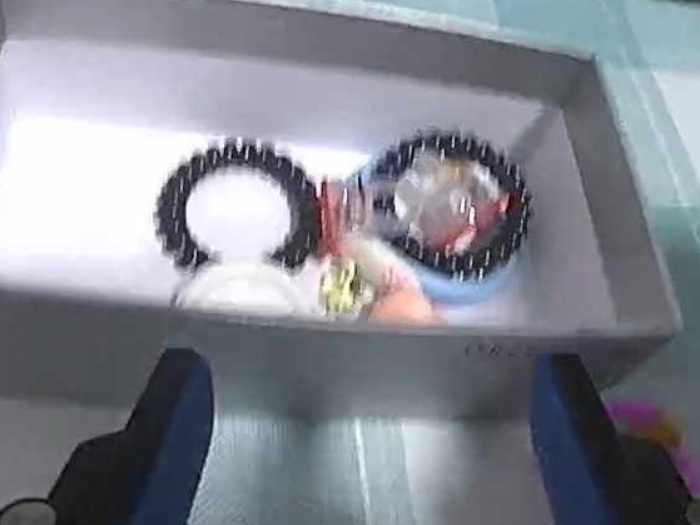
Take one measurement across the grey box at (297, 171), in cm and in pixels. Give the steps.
True span ≈ 11.0 cm
Edge pixels: (277, 411), (312, 10)
Span in the image = √((312 - 277)² + (411 - 10)²) = 403 px
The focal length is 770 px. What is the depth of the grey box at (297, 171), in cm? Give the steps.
Depth = focal length × true span / span in the image = 770 × 11.0 / 403 = 21.0 cm
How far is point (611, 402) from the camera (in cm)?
23.0
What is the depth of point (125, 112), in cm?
23.5
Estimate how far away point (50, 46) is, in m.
0.210
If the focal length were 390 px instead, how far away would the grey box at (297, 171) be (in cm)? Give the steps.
Depth = focal length × true span / span in the image = 390 × 11.0 / 403 = 10.6 cm
